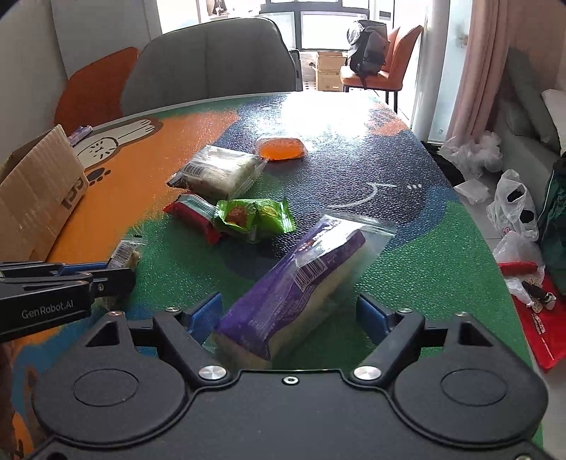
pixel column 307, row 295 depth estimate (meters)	0.128
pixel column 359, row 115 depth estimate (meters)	0.367
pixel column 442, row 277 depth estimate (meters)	0.177
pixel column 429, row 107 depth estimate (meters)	1.484
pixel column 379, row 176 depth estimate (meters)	0.261
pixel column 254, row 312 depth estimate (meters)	0.121
